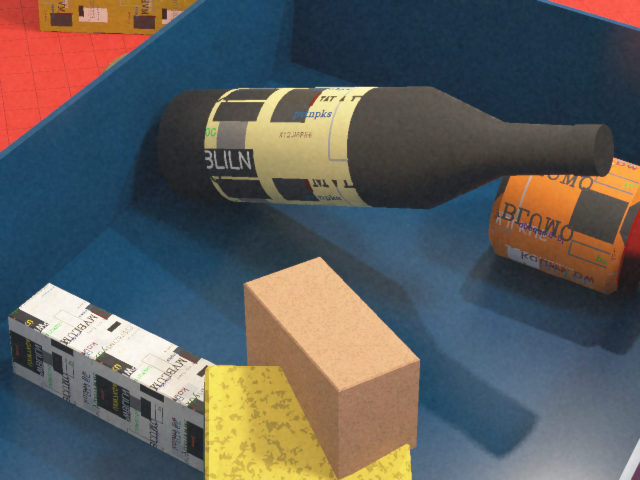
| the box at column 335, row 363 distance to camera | 70.5 cm |
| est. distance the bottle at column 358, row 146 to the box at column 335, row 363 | 20.5 cm |
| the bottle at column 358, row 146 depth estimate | 87.3 cm |
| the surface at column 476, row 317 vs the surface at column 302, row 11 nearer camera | the surface at column 476, row 317 |
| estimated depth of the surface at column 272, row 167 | 91.2 cm |
